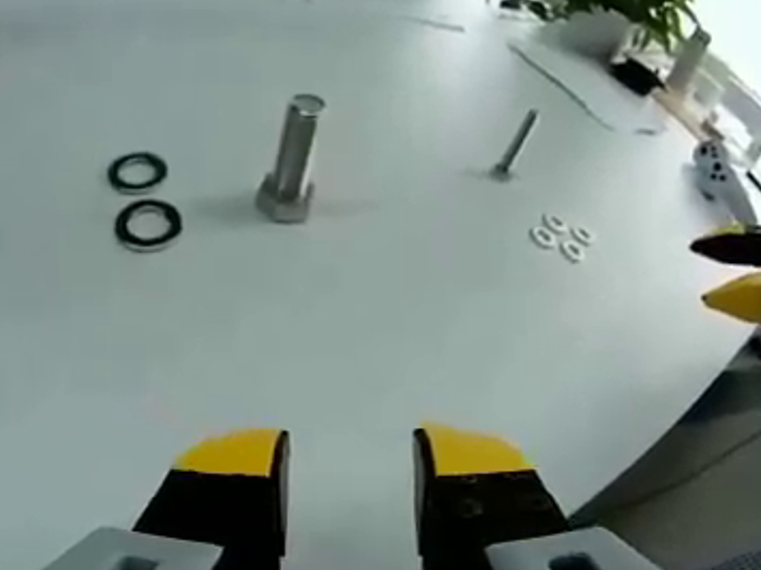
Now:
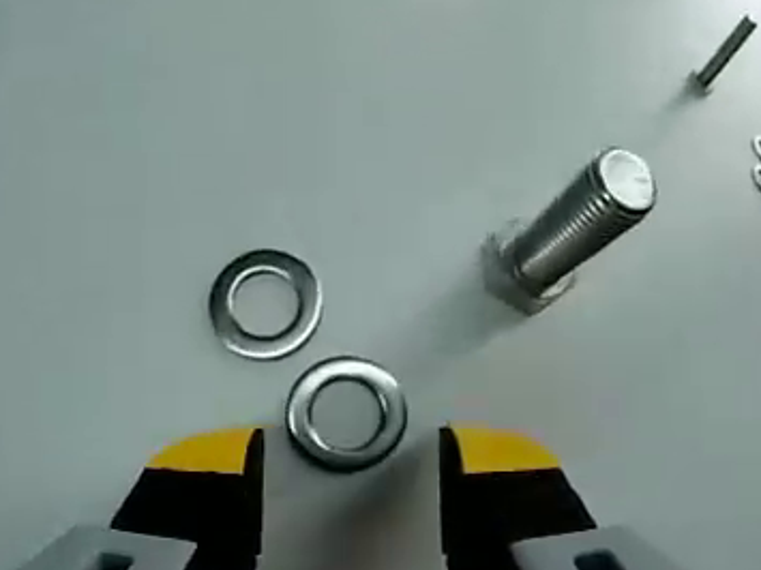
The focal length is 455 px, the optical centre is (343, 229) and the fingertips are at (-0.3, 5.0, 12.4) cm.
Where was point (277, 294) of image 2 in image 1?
[143, 174]
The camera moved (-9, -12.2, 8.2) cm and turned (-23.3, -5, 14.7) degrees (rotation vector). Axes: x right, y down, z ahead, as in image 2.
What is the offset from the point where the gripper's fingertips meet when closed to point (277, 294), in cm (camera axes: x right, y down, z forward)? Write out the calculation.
In image 1: (143, 174)
Lens distortion: noticeable, but triangulation still works here
Without the rotation = (143, 174) rotated by (23.3, 5, -14.7) degrees = (136, 29)
Disparity in y = 29 - 294 = -265 px
Pixels from centre = 29 - 229 = -200 px
Depth = (focal length · move down - pixels from centre · move ahead) / disparity = (455 · (-12.2) - (-200) · 8.2) / (-265) = (-5551 - (-1640)) / (-265) = -3911 / (-265) = 14.8 cm
Right of the camera = (x - centre x) · depth / focal length = (277 - 343) · 14.8 / 455 = -2.1 cm
Down from the camera = (y - centre y) · depth / focal length = (294 - 229) · 14.8 / 455 = 2.1 cm
From the fingertips = (right, down, depth) - fingertips = (-2.1, 2.1, 14.8) - (-0.3, 5.0, 12.4) = (-1.8, -2.9, 2.4) cm
Would closing now pinch that exact spot? no
